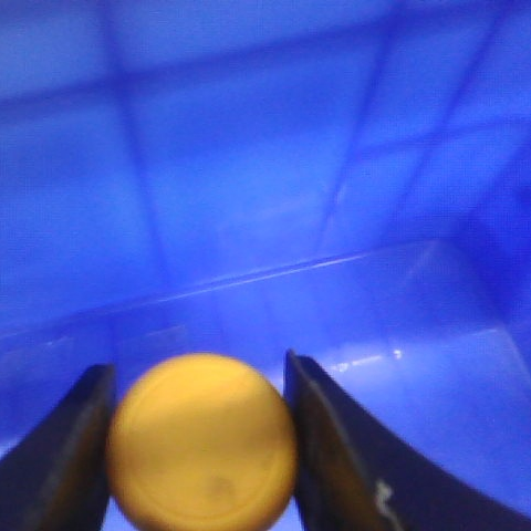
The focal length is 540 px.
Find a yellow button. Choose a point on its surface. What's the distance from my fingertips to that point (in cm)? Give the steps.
Where the fingertips would meet: pixel (200, 401), depth: about 11.7 cm
Yellow button: pixel (201, 447), depth: about 9.7 cm
Forward = object depth - fingertip depth = 9.7 - 11.7 = -2.0 cm
Right of the fingertips: about 0.0 cm
Down from the fingertips: about 0.3 cm
Straight-line distance = sqrt(forward^2 + right^2 + down^2) = sqrt((-2.0)^2 + 0.0^2 + 0.3^2) = 2.0 cm
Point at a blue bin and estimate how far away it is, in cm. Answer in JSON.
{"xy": [125, 183], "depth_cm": 15.6}
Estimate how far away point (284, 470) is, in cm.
9.6
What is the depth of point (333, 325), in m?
0.226
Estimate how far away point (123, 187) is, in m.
0.158
